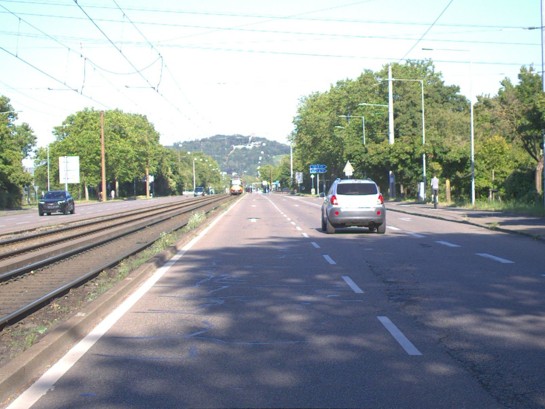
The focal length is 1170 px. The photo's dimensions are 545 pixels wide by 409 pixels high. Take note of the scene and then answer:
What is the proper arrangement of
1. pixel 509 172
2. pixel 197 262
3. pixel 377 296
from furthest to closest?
pixel 509 172
pixel 197 262
pixel 377 296

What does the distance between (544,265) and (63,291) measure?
8846mm

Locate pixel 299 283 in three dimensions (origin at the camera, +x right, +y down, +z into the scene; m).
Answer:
(0.44, 1.25, 18.74)

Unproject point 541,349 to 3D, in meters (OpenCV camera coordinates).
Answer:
(2.55, 1.36, 11.05)

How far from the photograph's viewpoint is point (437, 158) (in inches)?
2868

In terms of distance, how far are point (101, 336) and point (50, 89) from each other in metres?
36.2

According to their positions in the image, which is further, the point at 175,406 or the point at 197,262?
the point at 197,262

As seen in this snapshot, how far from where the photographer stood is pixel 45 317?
1476cm

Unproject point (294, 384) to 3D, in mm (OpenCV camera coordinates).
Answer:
(171, 1413, 9220)

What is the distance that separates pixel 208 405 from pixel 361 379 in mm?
1573

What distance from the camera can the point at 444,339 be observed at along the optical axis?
39.0 feet

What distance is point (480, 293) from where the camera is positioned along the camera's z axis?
16.6 metres

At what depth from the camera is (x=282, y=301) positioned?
1576 centimetres

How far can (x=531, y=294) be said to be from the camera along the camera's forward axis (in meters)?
16.3

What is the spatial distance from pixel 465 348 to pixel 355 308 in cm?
362

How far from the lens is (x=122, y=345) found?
37.5 ft

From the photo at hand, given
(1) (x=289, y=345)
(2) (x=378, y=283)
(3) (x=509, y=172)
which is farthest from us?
(3) (x=509, y=172)

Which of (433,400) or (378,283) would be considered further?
(378,283)

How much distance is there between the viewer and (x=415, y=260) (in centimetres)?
2359

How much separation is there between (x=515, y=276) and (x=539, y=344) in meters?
7.92

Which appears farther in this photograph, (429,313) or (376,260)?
(376,260)

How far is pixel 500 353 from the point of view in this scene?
1089cm

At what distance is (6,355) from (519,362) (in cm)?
505
